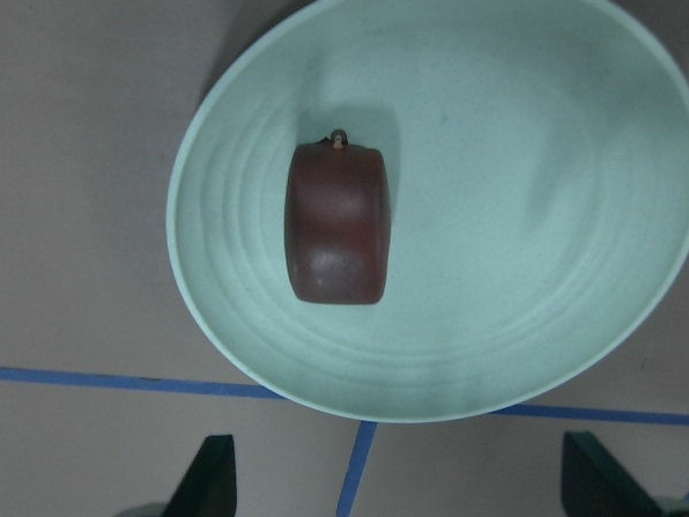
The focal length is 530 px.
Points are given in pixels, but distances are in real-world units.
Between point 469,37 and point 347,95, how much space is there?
45 millimetres

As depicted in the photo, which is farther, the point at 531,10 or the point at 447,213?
the point at 447,213

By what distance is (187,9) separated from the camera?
0.566ft

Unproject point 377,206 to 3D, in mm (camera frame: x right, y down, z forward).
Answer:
(11, -17, 179)

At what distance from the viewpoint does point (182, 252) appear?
20.0cm

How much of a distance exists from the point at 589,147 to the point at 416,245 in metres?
0.08

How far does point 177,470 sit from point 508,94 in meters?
0.28

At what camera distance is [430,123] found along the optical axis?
195 mm

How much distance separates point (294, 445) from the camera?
31.3 centimetres

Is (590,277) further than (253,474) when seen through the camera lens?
No

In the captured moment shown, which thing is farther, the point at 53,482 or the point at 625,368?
the point at 53,482

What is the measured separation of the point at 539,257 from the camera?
0.766 feet

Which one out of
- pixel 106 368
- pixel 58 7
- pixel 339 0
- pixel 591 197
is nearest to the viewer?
pixel 339 0

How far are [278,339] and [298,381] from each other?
22mm

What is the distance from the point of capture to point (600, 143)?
20.0cm

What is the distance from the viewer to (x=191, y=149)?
0.17 metres

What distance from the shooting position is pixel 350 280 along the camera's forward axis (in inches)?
7.38

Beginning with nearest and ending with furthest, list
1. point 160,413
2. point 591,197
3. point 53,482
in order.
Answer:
1. point 591,197
2. point 160,413
3. point 53,482

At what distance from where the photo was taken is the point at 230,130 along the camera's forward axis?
18.5cm

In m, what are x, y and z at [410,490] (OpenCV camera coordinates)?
(0.043, 0.150, 0.347)

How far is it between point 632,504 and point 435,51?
14.3cm

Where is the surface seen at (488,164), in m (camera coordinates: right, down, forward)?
(0.056, -0.036, 0.206)

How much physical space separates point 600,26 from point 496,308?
0.13 metres
